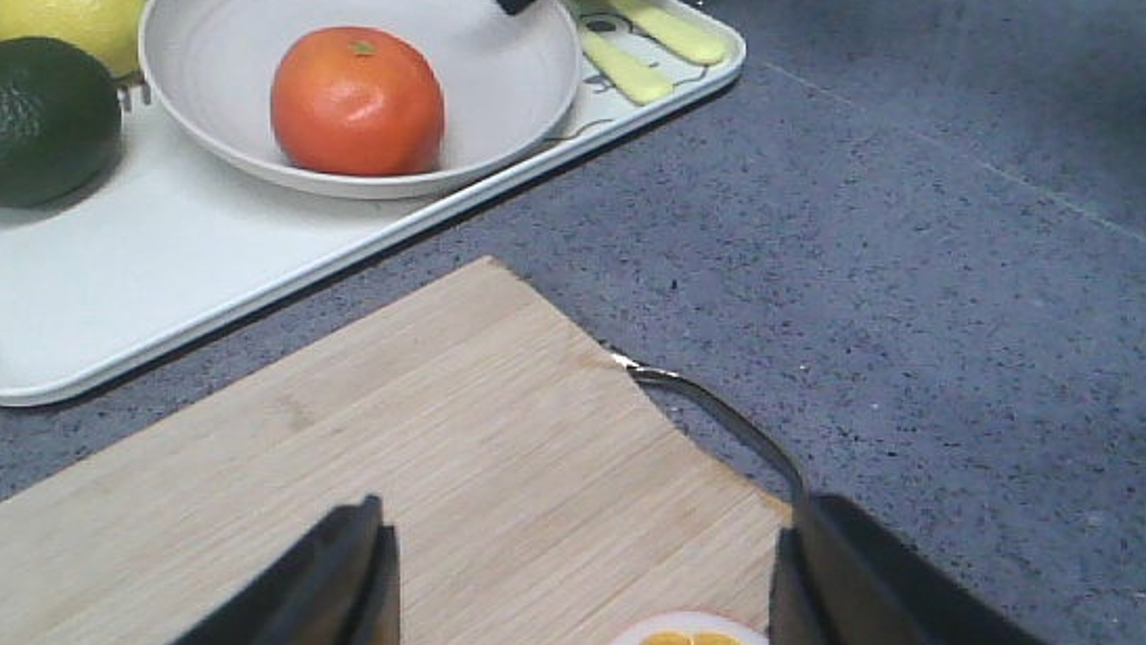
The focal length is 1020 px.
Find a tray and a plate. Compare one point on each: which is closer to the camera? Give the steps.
Tray: pixel (45, 302), depth ≈ 41.0 cm
Plate: pixel (221, 19), depth ≈ 50.6 cm
Compare the depths: 41.0 < 50.6
Closer: tray
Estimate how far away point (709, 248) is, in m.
0.422
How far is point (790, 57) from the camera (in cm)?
53.0
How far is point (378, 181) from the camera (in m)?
0.416
